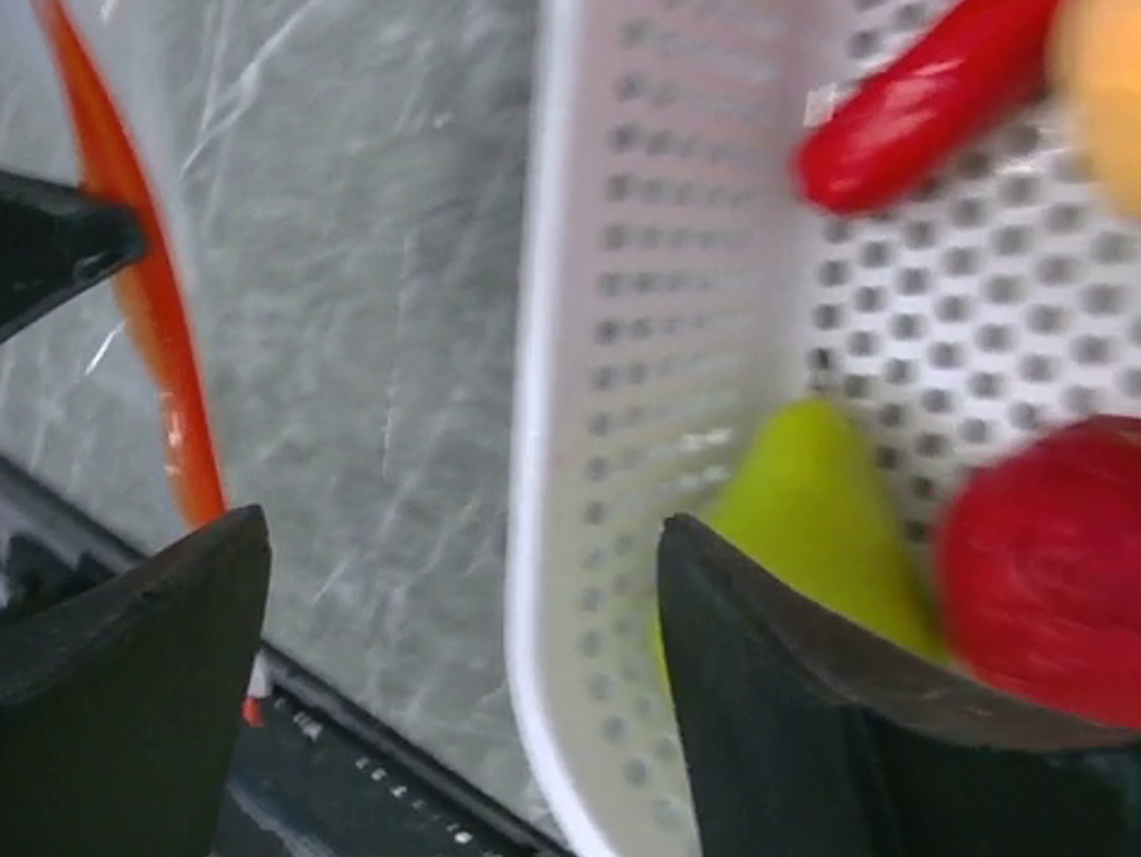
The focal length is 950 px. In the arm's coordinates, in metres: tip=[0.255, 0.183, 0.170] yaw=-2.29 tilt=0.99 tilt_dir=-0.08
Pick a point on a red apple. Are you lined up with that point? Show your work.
Red apple: at (1089, 552)
Spot straight below the gripper: (792, 438)
Offset right in the picture: about 0.070 m
Offset up in the picture: about -0.010 m
Picture right, in the arm's axes = (cos(yaw), sin(yaw)) = (cos(-2.29), sin(-2.29)) = (-0.659, -0.752)
Picture up, in the arm's axes = (-sin(yaw), cos(yaw)) = (0.752, -0.659)
Move = offset right * picture right + offset up * picture up = 0.070 * (-0.659, -0.752) + (-0.010) * (0.752, -0.659) = (-0.054, -0.046) m
Target = tip + move = (0.255, 0.183) + (-0.054, -0.046) = (0.201, 0.137) m
Length of the move = sqrt((-0.054)^2 + (-0.046)^2) = 0.071 m
Lined up (within 0.02 m)? 0.071 >= 0.02, so no
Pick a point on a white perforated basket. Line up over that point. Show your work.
White perforated basket: at (992, 309)
Spot straight below the gripper: (792, 438)
Offset right in the picture: about 0.034 m
Offset up in the picture: about 0.032 m
Picture right, in the arm's axes = (cos(yaw), sin(yaw)) = (cos(-2.29), sin(-2.29)) = (-0.659, -0.752)
Picture up, in the arm's axes = (-sin(yaw), cos(yaw)) = (0.752, -0.659)
Move = offset right * picture right + offset up * picture up = 0.034 * (-0.659, -0.752) + 0.032 * (0.752, -0.659) = (0.002, -0.047) m
Target = tip + move = (0.255, 0.183) + (0.002, -0.047) = (0.257, 0.136) m
Length of the move = sqrt(0.002^2 + (-0.047)^2) = 0.047 m
Lined up before moving (within 0.02 m)? 0.047 >= 0.02, so no
